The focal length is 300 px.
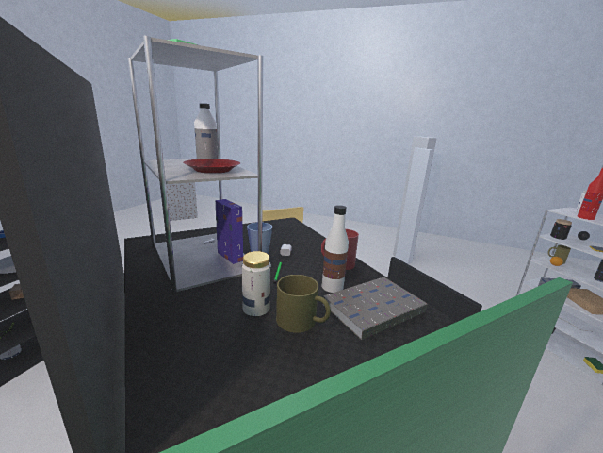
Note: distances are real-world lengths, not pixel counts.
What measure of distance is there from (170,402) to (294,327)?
26.3cm

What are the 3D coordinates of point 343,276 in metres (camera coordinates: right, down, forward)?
(0.112, 0.132, 0.798)

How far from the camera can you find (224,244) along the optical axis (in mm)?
926

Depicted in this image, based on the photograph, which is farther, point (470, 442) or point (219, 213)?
point (219, 213)

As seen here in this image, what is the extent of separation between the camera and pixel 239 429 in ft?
0.804

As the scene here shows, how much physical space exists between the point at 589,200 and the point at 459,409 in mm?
1865

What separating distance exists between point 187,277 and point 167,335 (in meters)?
0.224

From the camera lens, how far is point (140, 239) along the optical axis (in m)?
1.065

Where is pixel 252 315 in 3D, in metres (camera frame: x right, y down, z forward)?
(-0.111, 0.203, 0.681)

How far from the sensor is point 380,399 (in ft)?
1.058

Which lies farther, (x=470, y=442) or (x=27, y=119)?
(x=470, y=442)

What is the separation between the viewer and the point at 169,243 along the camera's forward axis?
71.2 centimetres

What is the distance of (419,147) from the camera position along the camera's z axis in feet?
8.825

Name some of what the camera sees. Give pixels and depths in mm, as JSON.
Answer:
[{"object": "box", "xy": [229, 230], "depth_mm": 884}, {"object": "bottle", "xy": [335, 253], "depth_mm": 763}, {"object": "cup", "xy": [265, 236], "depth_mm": 949}, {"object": "plate", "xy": [212, 163], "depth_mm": 872}]

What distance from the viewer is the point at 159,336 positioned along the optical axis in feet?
2.014

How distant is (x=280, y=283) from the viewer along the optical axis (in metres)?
0.674

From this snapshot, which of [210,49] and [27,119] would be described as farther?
[210,49]

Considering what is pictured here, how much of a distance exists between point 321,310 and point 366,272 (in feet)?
0.826
